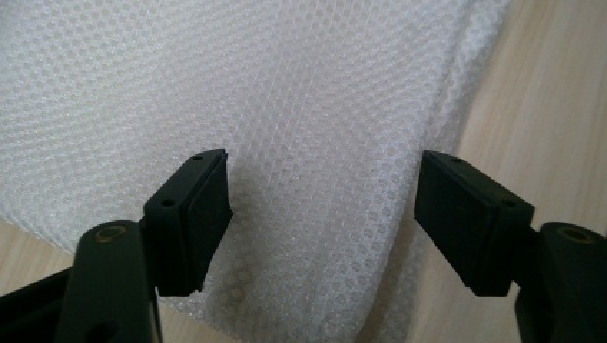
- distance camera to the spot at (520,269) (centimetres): 6.9
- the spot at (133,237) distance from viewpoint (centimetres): 6.5
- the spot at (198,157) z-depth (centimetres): 9.6
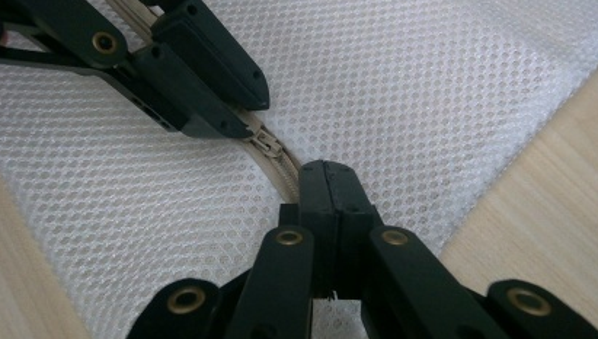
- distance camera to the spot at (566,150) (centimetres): 12.0
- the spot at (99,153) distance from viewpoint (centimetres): 12.0
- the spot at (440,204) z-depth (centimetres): 11.4
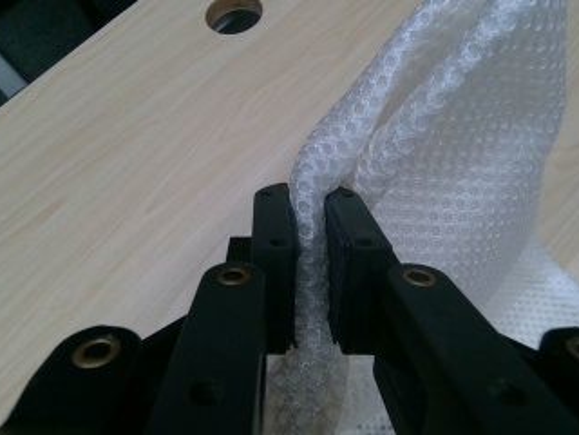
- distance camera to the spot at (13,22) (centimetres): 144.5
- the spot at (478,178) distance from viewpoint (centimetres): 15.6
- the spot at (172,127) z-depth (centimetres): 29.1
